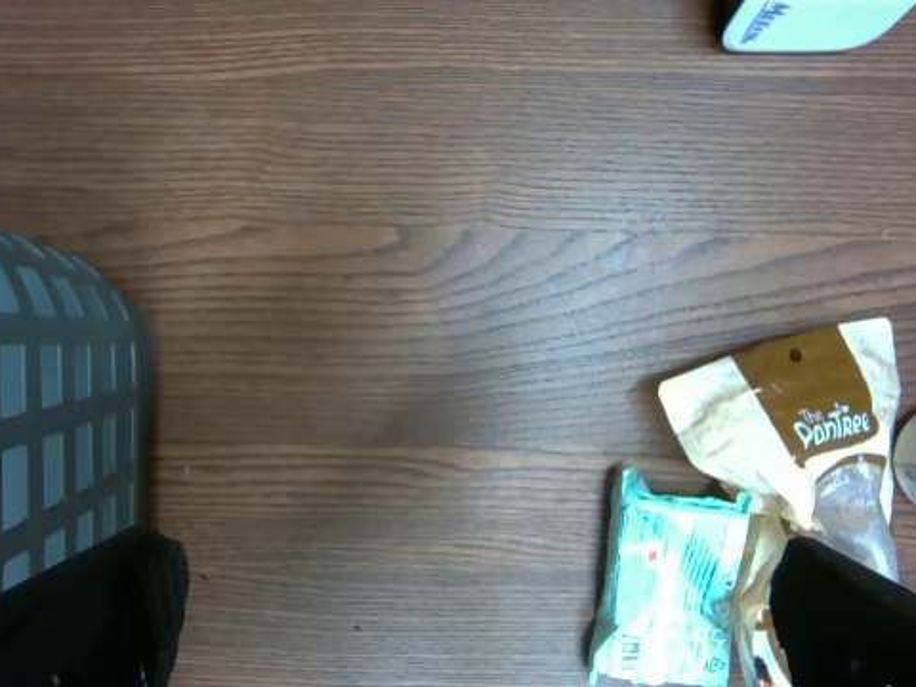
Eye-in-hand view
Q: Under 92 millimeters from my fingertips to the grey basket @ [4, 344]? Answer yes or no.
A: no
